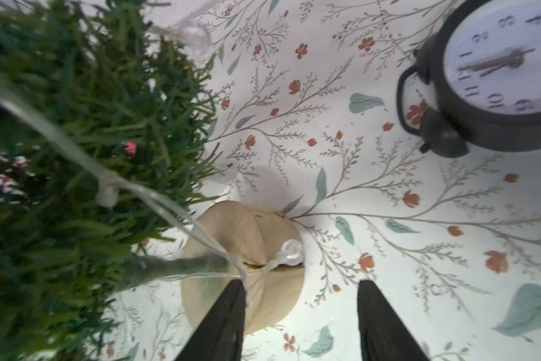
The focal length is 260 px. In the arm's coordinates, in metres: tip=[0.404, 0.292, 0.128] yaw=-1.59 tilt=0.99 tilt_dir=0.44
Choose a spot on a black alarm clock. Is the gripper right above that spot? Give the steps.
Black alarm clock: pixel (527, 60)
Spot straight below the gripper: (391, 280)
Gap right in the picture ~ 0.097 m
Gap up in the picture ~ 0.108 m
Picture right, in the arm's axes = (cos(yaw), sin(yaw)) = (cos(-1.59), sin(-1.59)) = (-0.019, -1.000)
Picture up, in the arm's axes = (-sin(yaw), cos(yaw)) = (1.000, -0.019)
Move = gap right * picture right + gap up * picture up = 0.097 * (-0.019, -1.000) + 0.108 * (1.000, -0.019) = (0.106, -0.099) m
Target = tip + move = (0.404, 0.292) + (0.106, -0.099) = (0.510, 0.193) m
Length of the move = sqrt(0.106**2 + (-0.099)**2) = 0.145 m
Lined up (within 0.02 m)? 0.145 >= 0.02, so no
